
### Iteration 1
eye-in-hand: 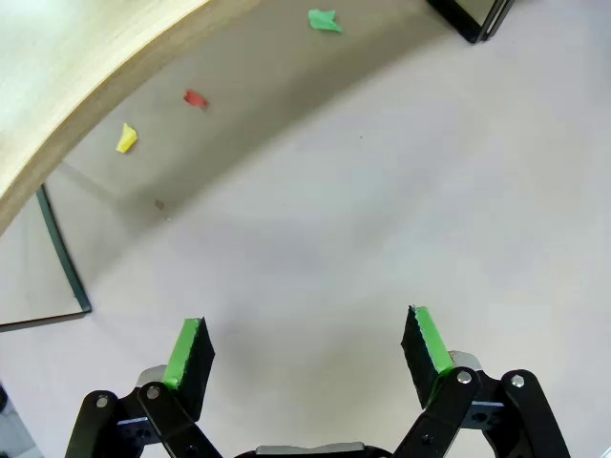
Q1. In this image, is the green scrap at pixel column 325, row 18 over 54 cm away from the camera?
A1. no

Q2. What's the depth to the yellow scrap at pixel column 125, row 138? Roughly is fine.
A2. 26 cm

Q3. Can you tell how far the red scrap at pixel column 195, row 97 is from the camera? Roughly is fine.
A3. 26 cm

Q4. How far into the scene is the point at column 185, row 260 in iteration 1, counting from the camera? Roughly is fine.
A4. 25 cm

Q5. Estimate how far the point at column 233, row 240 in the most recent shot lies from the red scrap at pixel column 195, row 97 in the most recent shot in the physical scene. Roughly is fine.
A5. 12 cm


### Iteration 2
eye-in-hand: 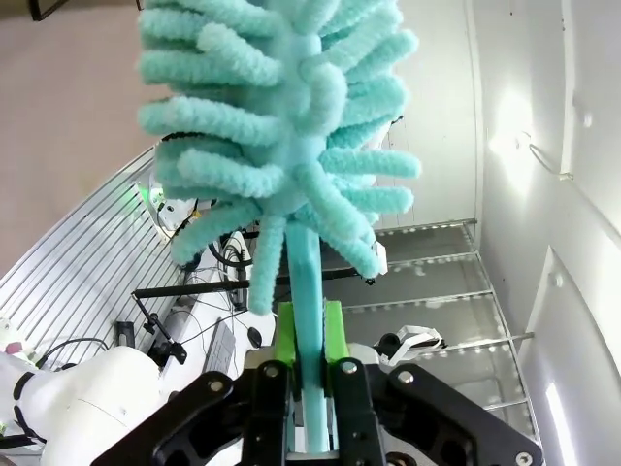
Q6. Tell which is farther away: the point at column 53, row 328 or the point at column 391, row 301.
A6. the point at column 391, row 301

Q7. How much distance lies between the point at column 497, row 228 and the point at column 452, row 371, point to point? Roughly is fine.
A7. 159 cm

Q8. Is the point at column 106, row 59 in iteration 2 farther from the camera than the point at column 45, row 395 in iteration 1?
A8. yes

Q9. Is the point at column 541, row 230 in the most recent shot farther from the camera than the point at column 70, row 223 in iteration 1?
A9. yes

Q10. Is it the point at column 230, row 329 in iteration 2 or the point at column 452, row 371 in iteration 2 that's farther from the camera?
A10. the point at column 452, row 371 in iteration 2

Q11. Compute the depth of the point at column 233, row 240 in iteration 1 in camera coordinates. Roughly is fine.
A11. 25 cm

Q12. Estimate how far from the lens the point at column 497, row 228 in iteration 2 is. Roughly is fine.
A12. 331 cm

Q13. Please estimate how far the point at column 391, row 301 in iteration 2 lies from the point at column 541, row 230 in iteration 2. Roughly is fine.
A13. 161 cm

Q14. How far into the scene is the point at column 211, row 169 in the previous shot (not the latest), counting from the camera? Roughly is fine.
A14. 25 cm

